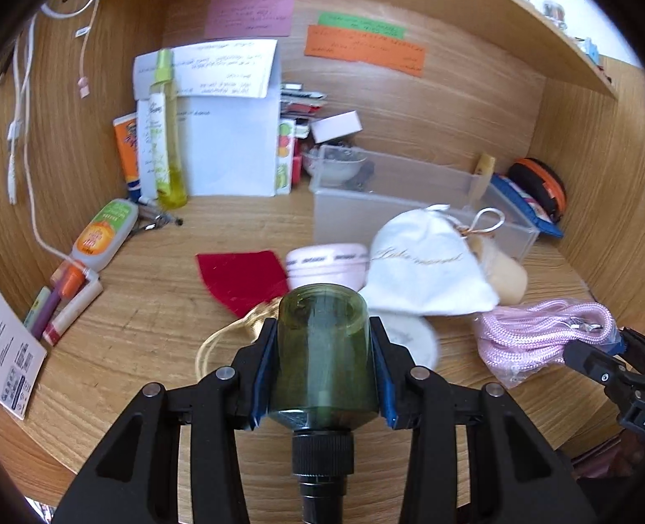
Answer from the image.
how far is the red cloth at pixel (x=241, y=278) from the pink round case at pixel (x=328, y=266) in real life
~6.7 centimeters.
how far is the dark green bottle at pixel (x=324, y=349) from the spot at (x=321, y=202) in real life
~15.6 centimeters.
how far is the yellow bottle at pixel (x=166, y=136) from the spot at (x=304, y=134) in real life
~18.5 centimeters.
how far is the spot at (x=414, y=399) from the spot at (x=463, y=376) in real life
~13.3 centimeters.
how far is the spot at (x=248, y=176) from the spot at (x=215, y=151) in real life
~5.9 centimeters.
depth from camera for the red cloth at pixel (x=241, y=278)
~18.4 centimeters.
